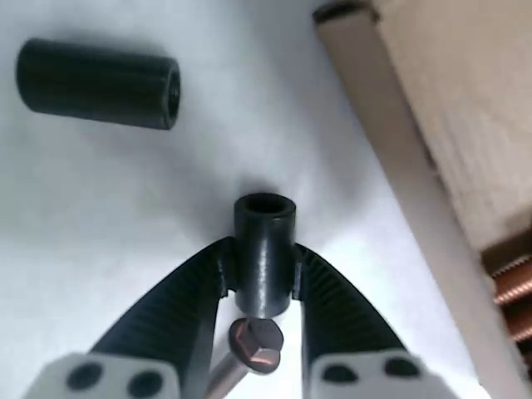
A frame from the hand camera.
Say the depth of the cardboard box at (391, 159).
It's about 0.097 metres away.

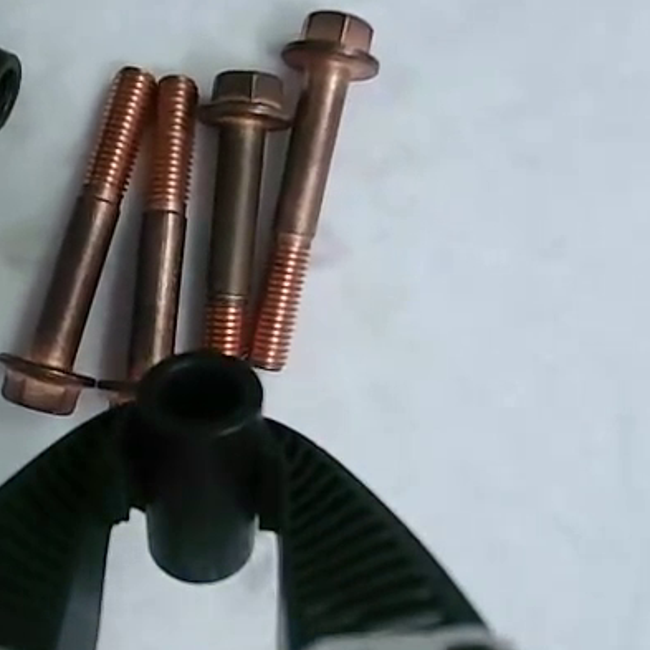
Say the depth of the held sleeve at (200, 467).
It's about 0.121 metres away.

